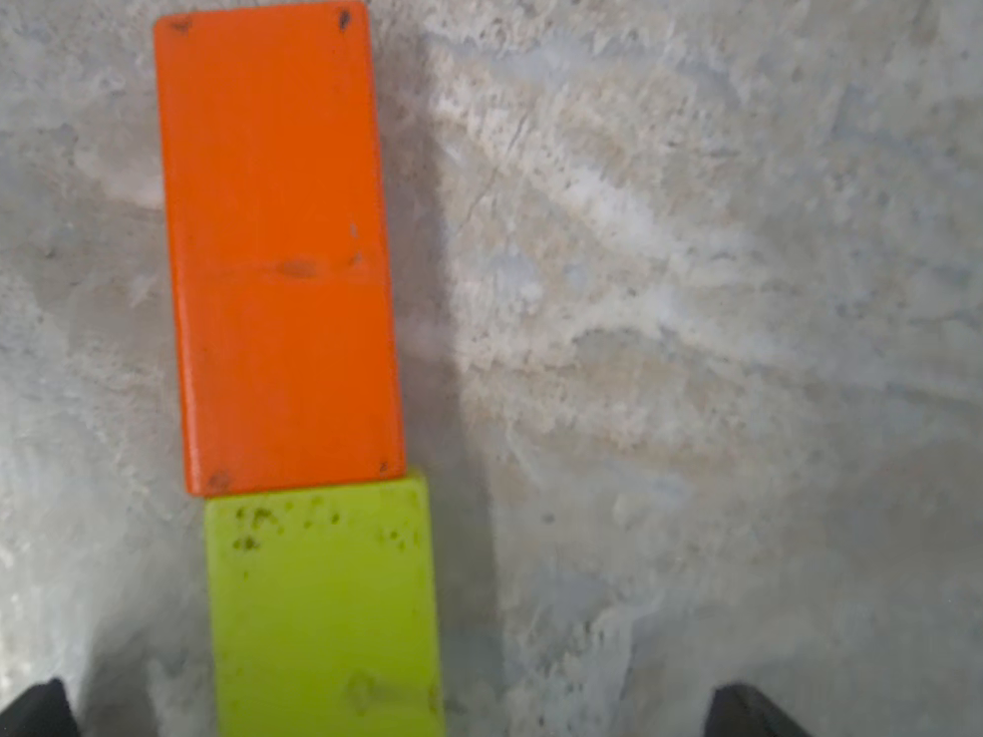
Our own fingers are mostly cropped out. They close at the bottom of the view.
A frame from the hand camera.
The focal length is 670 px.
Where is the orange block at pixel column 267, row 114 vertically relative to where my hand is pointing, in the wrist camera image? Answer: Up 7 cm
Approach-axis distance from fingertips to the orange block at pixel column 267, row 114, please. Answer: 3 cm
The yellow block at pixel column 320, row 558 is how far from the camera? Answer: 9 cm
